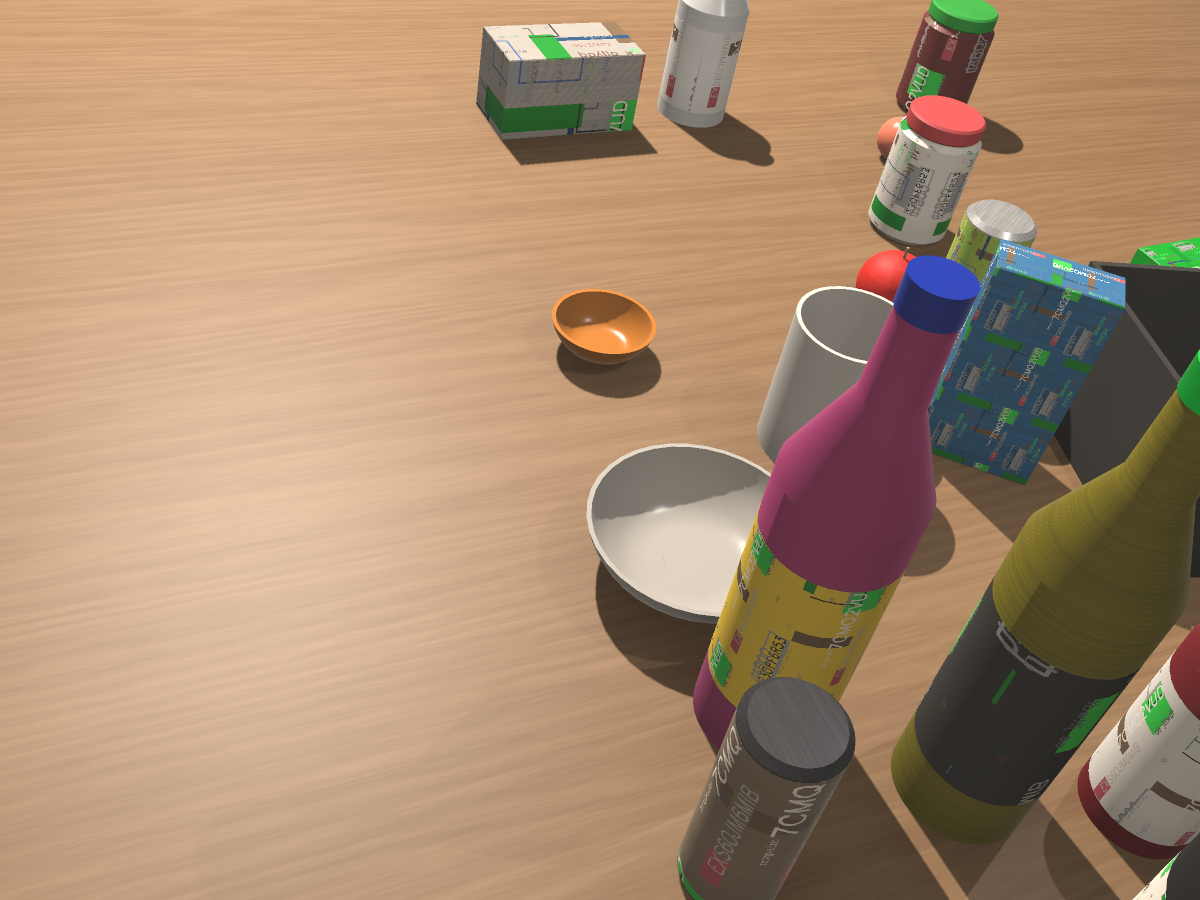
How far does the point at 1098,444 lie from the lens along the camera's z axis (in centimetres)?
85.1

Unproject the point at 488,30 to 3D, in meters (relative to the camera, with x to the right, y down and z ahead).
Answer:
(-0.102, -0.384, 1.084)

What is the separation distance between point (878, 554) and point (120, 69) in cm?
88.3

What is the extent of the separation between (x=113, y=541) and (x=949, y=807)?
0.491m

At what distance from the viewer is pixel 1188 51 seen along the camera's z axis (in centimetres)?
154.9

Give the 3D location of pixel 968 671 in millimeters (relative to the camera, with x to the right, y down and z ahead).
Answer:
(180, 108, 579)

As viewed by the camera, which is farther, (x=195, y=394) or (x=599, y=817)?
(x=195, y=394)

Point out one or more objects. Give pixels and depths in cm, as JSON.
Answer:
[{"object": "box", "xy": [1021, 359], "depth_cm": 79.6}, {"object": "can", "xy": [765, 790], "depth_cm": 50.4}]

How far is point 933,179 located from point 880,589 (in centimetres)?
58.2

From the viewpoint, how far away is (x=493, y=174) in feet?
3.458

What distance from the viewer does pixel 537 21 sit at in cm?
130.1

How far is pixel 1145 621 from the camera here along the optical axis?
0.509 metres

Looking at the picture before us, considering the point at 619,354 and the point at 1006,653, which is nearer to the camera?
the point at 1006,653

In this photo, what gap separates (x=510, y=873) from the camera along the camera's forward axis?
0.582m

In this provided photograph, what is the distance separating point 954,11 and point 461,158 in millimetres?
536

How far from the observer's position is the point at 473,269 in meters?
0.945

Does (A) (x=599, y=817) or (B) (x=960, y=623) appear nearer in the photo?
(A) (x=599, y=817)

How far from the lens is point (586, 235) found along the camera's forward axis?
1.006 meters
